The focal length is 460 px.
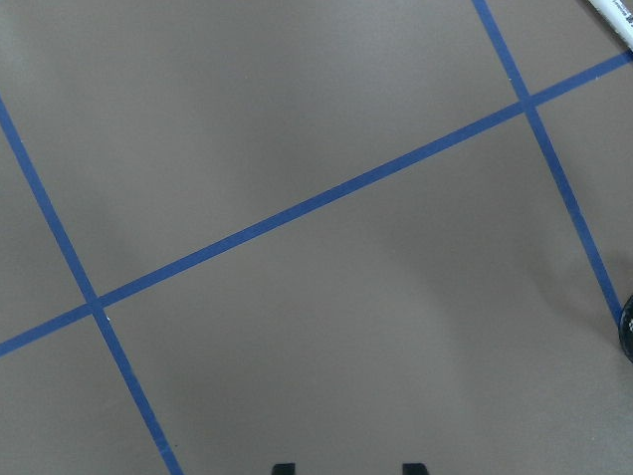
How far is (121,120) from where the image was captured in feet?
1.266

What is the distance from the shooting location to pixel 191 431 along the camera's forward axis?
0.395 metres

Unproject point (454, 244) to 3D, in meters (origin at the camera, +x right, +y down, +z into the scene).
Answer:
(0.117, 0.006, 0.391)

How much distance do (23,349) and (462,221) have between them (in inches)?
15.28

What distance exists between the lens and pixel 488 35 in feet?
1.266

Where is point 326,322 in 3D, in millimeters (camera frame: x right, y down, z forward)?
(9, 72, 393)

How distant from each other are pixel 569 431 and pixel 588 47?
0.328 meters

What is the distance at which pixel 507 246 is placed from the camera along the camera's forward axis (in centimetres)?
39.1

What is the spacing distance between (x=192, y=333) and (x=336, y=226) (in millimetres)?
152

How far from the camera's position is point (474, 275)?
0.392 metres

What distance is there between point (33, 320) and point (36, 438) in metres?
0.103

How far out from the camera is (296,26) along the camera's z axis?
0.385 m

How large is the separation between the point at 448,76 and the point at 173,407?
14.33 inches

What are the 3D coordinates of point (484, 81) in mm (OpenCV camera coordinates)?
(140, -131, 387)

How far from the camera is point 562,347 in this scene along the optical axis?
0.395 m

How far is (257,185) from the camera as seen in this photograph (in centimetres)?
38.9

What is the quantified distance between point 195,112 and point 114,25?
9.8cm

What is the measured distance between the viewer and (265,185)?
0.389 meters
